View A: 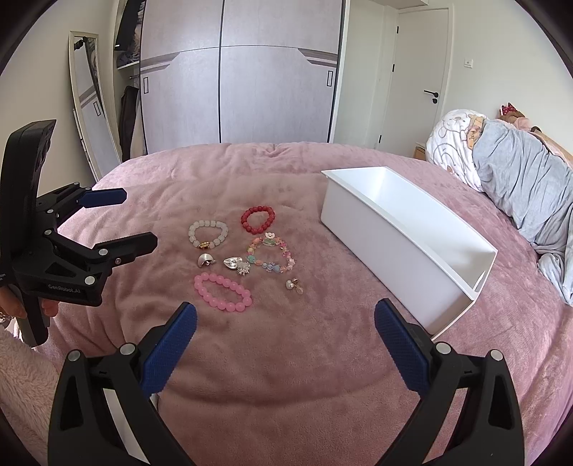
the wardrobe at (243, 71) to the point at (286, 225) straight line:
1532mm.
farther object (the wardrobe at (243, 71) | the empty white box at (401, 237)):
The wardrobe.
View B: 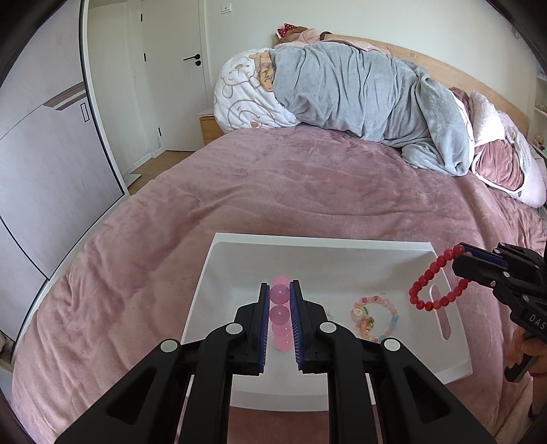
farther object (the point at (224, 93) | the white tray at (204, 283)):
The point at (224, 93).
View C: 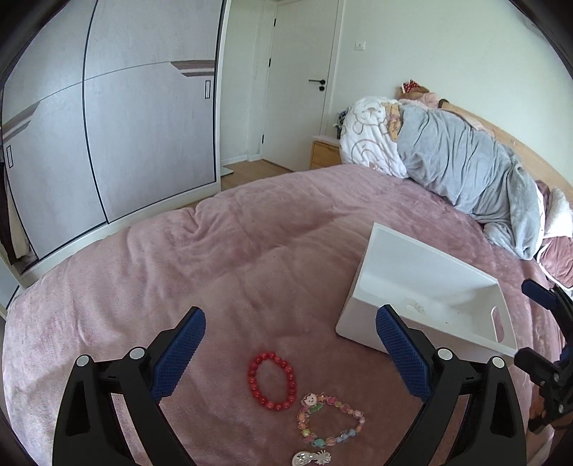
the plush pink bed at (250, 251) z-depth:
377mm.
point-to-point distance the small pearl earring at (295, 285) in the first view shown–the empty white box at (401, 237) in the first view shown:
153mm.
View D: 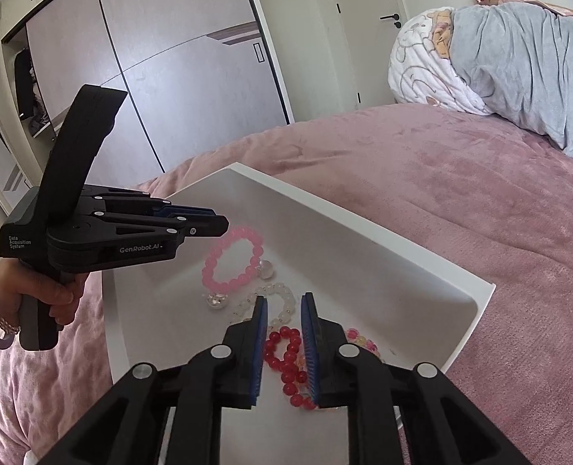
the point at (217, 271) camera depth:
297mm.
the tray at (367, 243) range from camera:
151mm.
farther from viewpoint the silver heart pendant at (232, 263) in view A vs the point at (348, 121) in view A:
The point at (348, 121) in view A.
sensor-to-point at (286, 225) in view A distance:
382mm.
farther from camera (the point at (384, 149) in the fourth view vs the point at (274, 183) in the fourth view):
The point at (384, 149) in the fourth view.
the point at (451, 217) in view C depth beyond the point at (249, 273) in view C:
366mm.
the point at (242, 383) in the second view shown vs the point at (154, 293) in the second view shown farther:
The point at (154, 293) in the second view shown.
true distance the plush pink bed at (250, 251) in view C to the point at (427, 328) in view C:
295mm.
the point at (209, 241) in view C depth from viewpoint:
377mm.
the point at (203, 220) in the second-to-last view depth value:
398mm.
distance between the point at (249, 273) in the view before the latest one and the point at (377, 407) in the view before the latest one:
272mm.
